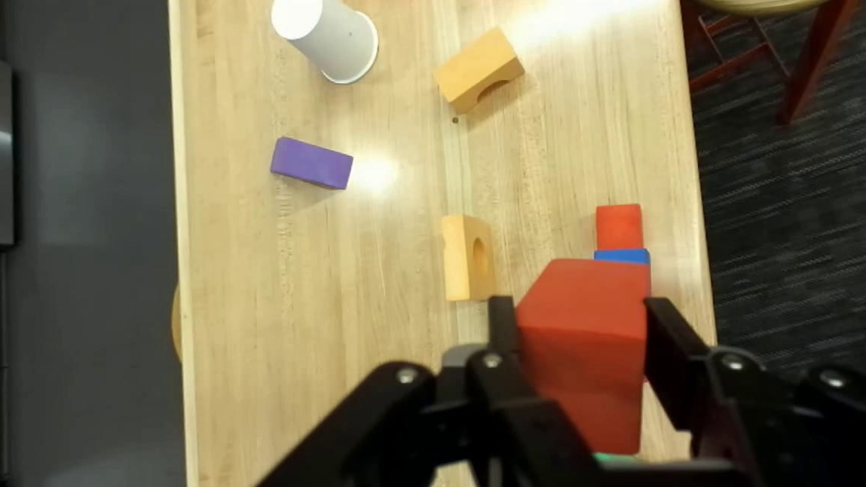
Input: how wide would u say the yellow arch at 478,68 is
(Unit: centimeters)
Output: 4.5
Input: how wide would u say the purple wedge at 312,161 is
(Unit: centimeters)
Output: 4.0
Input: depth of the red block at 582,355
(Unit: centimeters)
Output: 14.4
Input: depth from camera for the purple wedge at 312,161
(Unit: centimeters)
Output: 58.0
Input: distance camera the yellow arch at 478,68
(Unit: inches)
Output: 20.3
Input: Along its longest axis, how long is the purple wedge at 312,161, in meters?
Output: 0.081
